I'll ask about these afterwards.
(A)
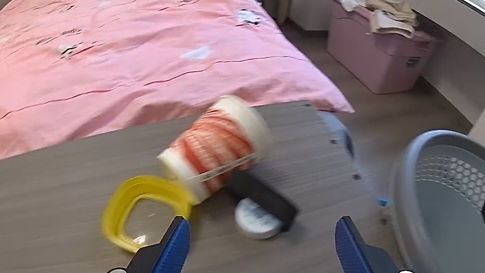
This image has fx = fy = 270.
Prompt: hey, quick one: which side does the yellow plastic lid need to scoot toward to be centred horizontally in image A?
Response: right

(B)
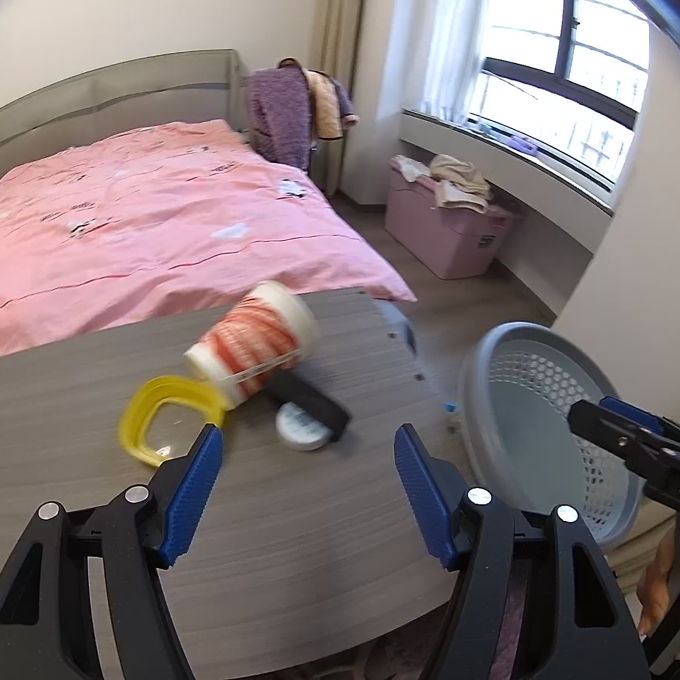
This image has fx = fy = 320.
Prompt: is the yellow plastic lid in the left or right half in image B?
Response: left

